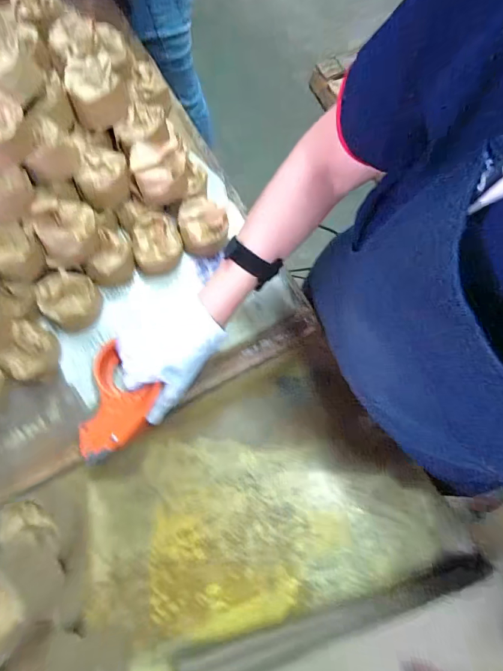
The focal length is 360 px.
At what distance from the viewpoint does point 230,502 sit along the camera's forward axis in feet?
1.582

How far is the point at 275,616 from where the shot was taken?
0.461 meters

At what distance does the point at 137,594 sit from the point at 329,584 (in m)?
0.231

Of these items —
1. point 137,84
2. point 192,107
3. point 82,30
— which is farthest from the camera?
point 192,107

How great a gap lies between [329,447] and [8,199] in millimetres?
530

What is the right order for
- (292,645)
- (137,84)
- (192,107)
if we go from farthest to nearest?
(192,107) → (137,84) → (292,645)

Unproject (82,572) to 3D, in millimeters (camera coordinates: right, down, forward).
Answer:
(-205, 279, 440)

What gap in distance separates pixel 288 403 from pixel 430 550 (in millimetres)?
235

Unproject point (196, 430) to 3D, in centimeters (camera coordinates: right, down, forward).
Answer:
(-7.8, 12.5, 49.6)

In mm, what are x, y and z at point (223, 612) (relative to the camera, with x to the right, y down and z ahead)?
(-38, 323, 458)

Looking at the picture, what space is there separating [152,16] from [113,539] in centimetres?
108.1

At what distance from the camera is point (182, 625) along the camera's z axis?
45.0 cm

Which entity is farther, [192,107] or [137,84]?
[192,107]

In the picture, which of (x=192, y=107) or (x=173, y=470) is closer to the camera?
(x=173, y=470)

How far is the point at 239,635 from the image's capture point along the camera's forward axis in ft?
1.491

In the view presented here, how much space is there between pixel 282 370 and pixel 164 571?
290mm

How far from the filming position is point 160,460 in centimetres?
48.6

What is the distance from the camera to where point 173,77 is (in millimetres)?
963

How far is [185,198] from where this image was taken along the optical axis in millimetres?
519

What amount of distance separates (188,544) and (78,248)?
0.403 meters

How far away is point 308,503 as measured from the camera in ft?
1.620

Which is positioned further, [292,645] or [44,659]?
[292,645]

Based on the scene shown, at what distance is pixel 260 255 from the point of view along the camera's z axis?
0.395 metres
